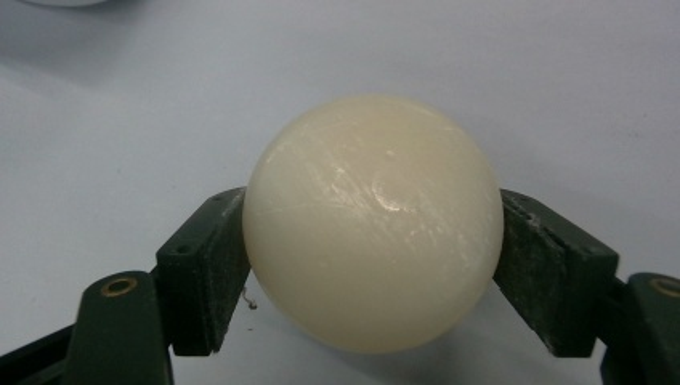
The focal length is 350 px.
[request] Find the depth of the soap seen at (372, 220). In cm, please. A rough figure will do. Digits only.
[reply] 7
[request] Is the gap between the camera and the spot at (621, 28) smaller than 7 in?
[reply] yep
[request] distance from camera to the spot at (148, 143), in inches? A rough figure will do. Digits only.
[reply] 6
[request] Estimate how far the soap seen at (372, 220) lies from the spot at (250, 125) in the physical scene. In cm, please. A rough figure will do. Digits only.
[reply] 9
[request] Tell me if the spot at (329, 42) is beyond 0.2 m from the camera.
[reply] nope
